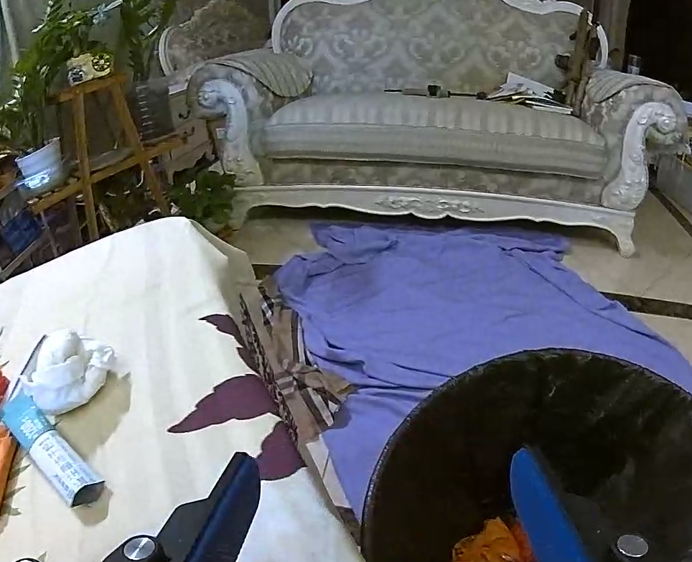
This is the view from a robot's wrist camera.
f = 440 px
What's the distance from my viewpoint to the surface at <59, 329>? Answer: 0.25 metres
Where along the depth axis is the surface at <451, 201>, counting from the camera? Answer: 1.56 metres
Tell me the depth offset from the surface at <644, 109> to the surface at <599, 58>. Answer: 0.40 metres
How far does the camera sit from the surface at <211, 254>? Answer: 0.32 metres
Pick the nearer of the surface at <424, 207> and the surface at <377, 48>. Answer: the surface at <424, 207>
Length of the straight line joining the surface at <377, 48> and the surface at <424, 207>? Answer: 0.89 metres
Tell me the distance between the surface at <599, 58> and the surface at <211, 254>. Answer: 2.08 metres
